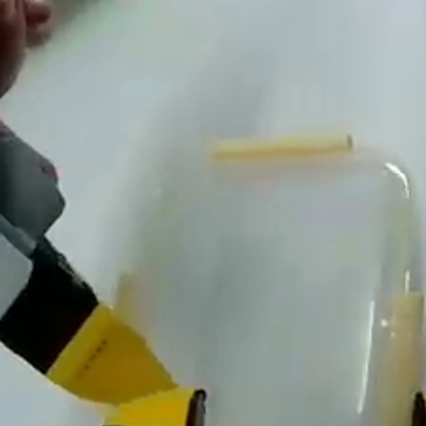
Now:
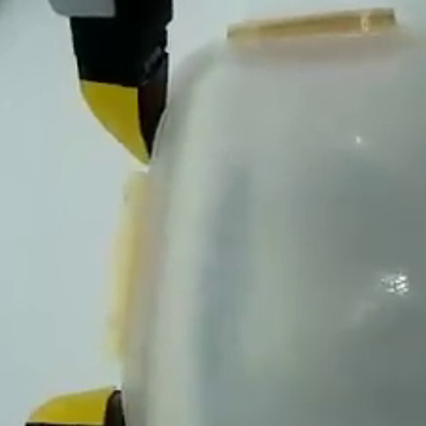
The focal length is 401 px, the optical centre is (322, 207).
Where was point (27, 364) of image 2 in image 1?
[45, 385]
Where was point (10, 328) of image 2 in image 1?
hidden
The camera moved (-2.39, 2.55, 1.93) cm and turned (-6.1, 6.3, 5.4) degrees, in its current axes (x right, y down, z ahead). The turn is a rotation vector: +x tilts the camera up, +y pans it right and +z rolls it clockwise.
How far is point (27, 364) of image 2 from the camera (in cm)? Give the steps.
Same point in image 1: (45, 385)
Lens distortion: too large to triangulate
Depth ≈ 19.4 cm
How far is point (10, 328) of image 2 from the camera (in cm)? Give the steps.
Same point in image 1: hidden, so can't triangulate
Depth ≈ 20.4 cm
